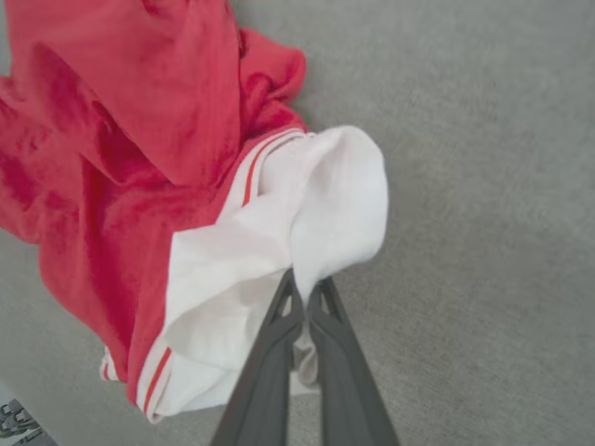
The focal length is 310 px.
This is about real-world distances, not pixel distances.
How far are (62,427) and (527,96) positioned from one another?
37.2 centimetres

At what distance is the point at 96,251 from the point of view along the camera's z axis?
0.180 meters

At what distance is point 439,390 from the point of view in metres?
0.149

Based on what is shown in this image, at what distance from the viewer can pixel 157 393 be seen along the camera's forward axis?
0.452 ft

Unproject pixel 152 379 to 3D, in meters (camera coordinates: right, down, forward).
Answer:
(-0.066, 0.072, 0.139)

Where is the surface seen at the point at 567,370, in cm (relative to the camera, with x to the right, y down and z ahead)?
(12.6, 6.9, 13.8)

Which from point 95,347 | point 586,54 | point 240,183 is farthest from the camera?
point 95,347

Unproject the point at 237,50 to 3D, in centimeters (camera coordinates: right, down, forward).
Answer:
(-3.1, -8.8, 15.6)

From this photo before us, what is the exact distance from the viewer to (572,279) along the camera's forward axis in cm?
14.4

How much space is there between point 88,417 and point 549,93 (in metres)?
0.352

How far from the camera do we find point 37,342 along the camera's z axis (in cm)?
22.4

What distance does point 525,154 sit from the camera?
15.8 cm

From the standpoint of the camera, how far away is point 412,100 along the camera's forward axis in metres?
0.174

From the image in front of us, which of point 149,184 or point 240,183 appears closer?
point 240,183

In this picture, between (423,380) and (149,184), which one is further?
(149,184)

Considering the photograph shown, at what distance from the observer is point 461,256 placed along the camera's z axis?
0.508ft

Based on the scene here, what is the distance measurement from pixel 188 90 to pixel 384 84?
0.361ft

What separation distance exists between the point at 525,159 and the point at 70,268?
0.266 metres

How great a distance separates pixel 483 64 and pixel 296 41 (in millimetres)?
113

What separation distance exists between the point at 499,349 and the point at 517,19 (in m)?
0.187

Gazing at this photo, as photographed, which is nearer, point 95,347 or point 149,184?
point 149,184

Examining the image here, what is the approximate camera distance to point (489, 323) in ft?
0.485

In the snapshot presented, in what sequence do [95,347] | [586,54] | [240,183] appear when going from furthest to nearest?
[95,347]
[586,54]
[240,183]
